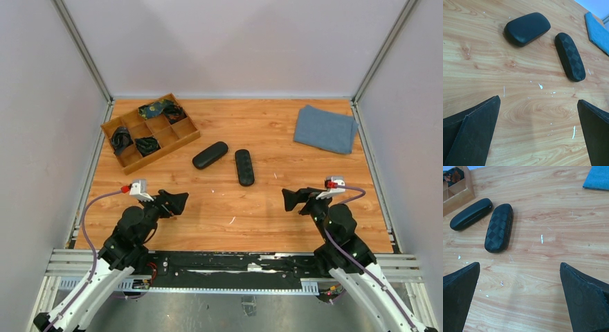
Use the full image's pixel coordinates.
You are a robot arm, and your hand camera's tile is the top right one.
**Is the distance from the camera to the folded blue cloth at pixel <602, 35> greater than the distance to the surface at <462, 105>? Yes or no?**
yes

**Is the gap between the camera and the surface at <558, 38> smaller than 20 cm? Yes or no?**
no

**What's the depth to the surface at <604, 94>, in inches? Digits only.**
18.5

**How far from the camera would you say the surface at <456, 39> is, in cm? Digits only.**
24.9

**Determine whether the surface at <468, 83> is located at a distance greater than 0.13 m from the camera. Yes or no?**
yes

